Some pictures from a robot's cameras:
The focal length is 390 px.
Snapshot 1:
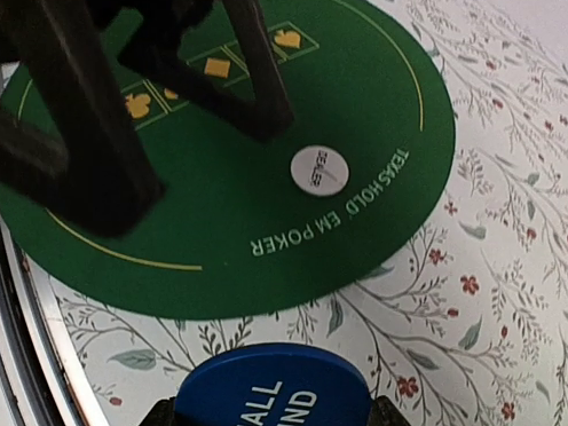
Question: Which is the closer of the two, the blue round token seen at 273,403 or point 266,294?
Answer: The blue round token seen at 273,403.

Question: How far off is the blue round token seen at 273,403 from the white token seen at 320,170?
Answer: About 24.5cm.

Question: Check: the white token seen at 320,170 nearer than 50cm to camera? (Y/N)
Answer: Y.

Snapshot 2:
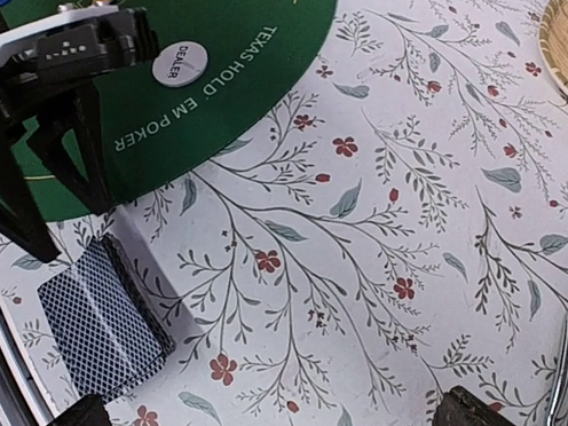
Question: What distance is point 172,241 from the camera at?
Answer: About 25.3cm.

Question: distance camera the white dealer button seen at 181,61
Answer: About 29.6cm.

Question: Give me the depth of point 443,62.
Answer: About 29.0cm.

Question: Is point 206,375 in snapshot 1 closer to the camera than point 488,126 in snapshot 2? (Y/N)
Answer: Y.

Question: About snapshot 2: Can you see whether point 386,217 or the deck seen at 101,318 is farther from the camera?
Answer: Point 386,217.

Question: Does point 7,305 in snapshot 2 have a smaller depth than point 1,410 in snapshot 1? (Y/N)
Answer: N.

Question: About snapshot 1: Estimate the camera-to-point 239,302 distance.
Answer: About 25.8cm.

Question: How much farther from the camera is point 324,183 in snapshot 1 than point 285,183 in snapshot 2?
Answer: 4.5cm.

